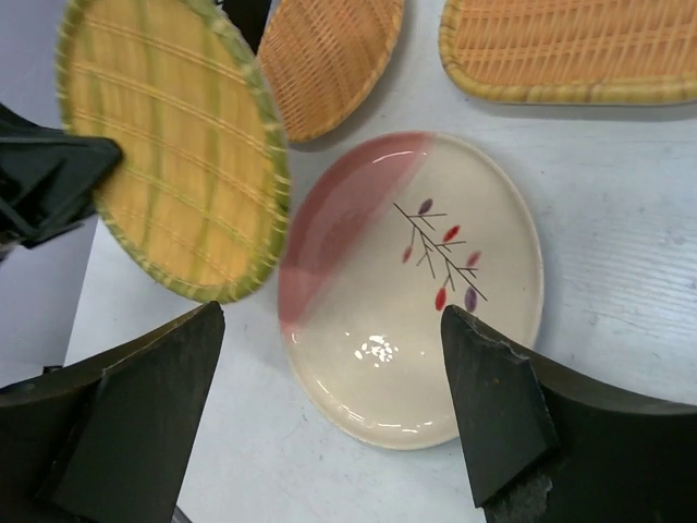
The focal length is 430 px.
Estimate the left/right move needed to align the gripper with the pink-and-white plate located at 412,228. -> Right 4.8cm
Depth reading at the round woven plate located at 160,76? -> Approximately 21.7cm
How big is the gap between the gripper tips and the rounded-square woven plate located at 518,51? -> Approximately 21.7cm
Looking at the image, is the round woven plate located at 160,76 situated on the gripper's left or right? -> Left
